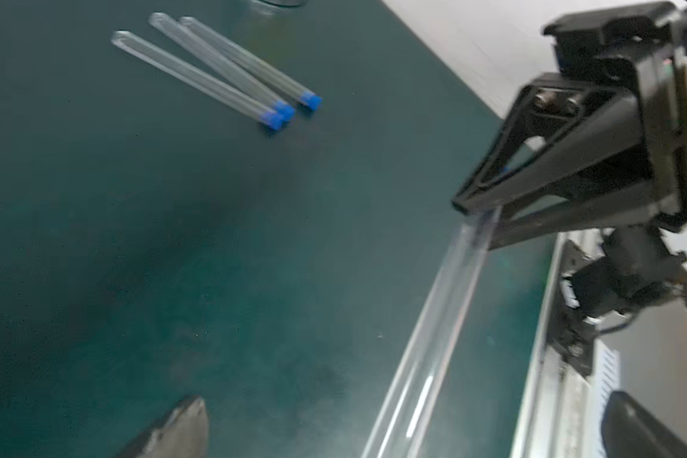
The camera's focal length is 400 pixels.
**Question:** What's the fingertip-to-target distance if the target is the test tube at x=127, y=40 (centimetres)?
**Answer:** 42.6

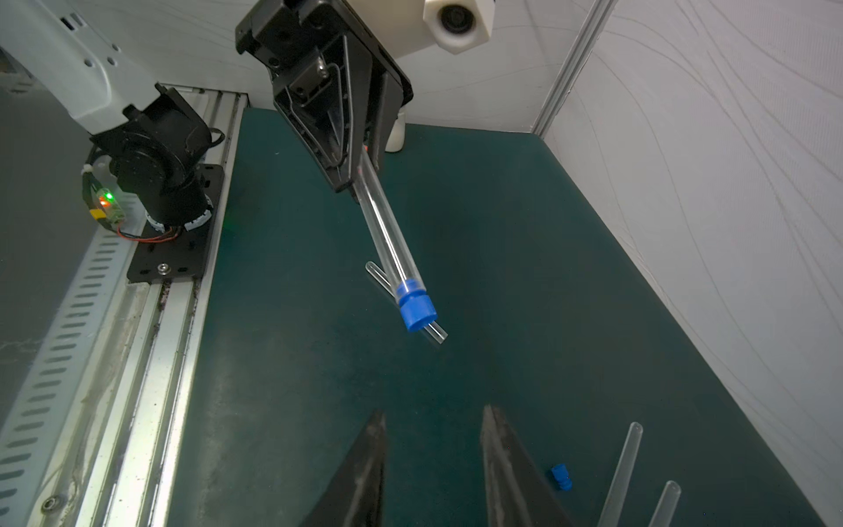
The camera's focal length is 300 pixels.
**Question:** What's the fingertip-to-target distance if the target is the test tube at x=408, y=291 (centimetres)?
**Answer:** 5.4

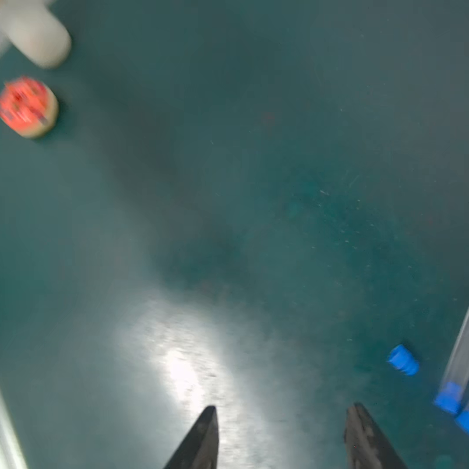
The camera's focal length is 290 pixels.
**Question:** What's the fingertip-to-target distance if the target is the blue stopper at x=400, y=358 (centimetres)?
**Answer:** 18.5

